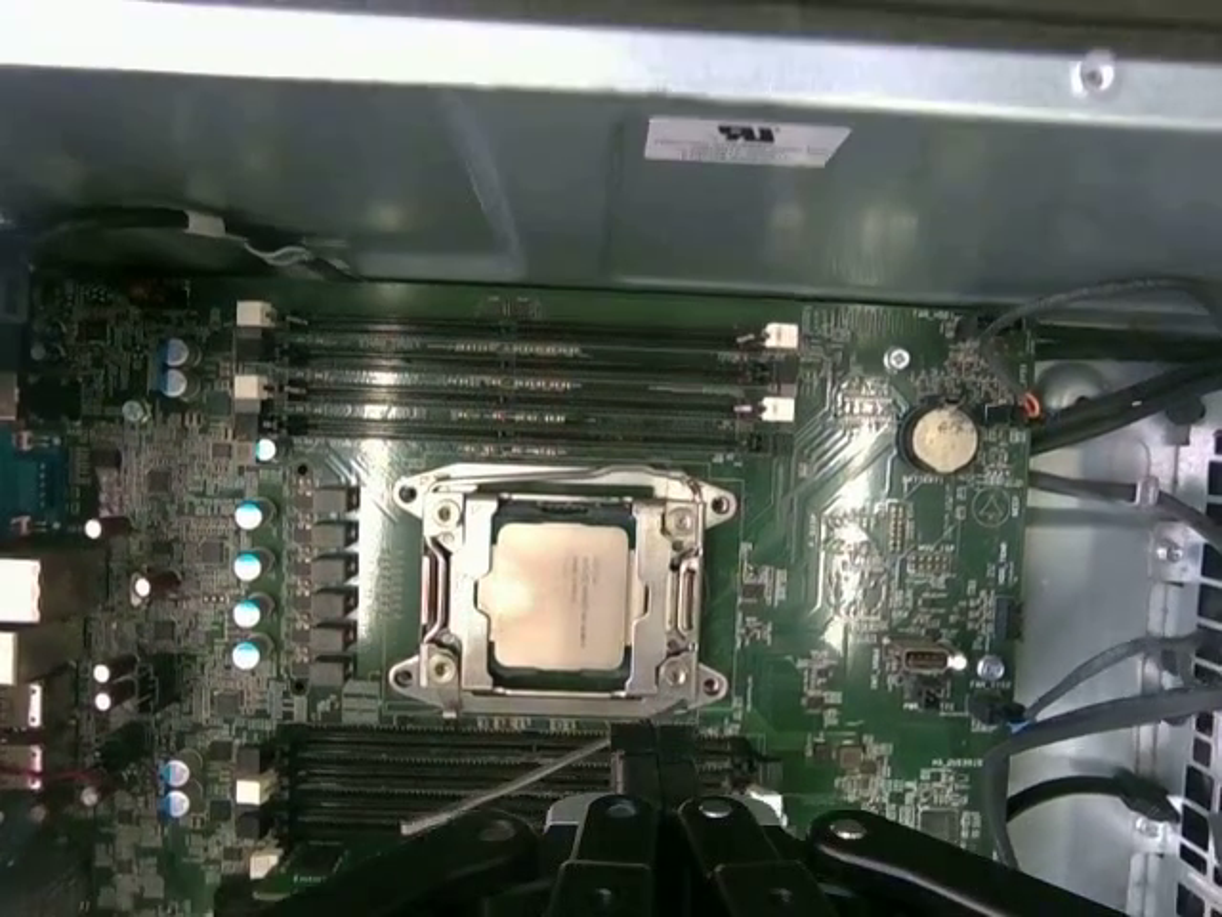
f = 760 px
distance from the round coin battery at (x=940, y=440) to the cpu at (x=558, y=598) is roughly thirteen centimetres
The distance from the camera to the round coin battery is twenty-three centimetres.
